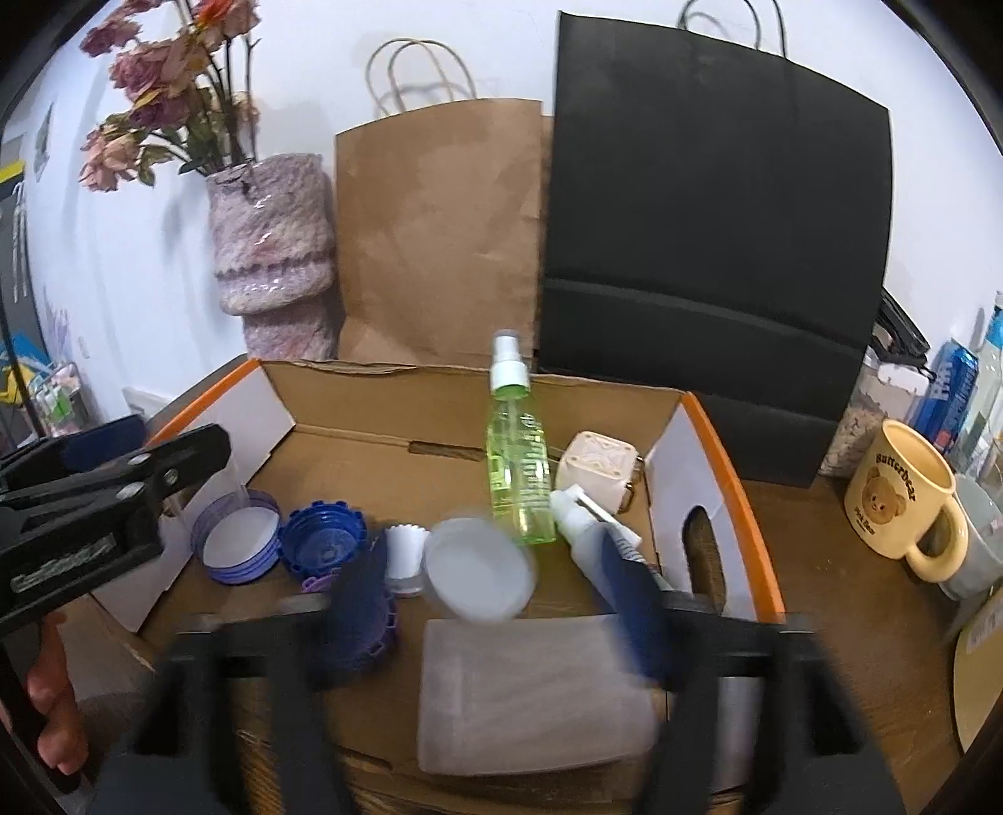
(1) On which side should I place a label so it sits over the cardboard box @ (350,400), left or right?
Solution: left
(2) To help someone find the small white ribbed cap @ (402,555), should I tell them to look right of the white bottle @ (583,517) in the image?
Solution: no
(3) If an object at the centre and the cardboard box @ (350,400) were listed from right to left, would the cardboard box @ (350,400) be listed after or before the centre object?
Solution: after
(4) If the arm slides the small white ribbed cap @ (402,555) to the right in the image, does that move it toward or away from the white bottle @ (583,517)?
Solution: toward
